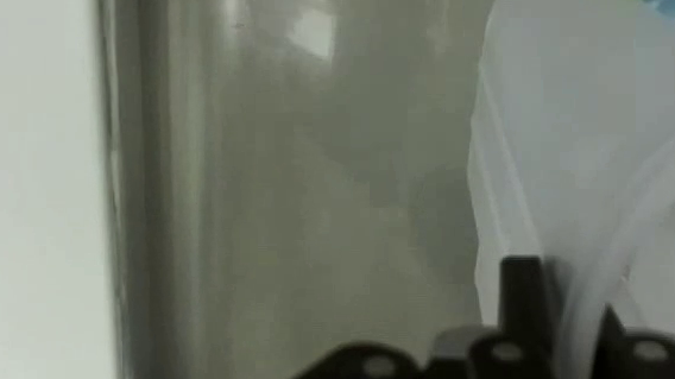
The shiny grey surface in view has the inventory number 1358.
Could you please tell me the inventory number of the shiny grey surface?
The inventory number of the shiny grey surface is 1358.
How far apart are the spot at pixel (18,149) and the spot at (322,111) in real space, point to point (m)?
My estimate is 0.189 m.
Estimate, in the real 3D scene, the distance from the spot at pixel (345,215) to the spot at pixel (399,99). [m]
Straight line: 0.073 m.
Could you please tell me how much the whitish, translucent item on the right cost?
Sorry, the photo can't show its price
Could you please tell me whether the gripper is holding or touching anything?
Possibly the translucent white item; contact is unclear
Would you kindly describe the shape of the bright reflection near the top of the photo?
The bright reflection is roughly four-sided, like a slightly tilted square.
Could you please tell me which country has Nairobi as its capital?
Kenya
